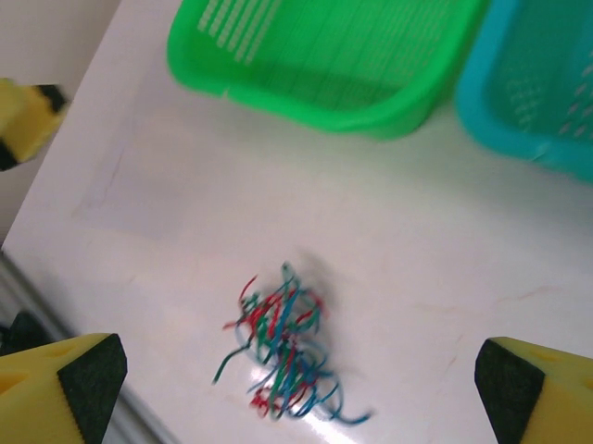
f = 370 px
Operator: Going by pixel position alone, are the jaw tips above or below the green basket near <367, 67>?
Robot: below
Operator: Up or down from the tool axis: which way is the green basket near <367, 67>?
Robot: up
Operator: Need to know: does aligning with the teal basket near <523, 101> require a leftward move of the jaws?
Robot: nope
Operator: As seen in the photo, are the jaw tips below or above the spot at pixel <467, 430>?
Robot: above
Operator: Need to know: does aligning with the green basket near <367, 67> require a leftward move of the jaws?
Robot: nope
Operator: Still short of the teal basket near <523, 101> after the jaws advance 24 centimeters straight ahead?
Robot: nope
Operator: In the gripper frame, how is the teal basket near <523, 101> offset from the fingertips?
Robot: 14.3 centimeters to the right, 3.8 centimeters up, 17.2 centimeters forward
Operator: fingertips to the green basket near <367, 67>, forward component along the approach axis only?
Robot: 29.8 centimeters
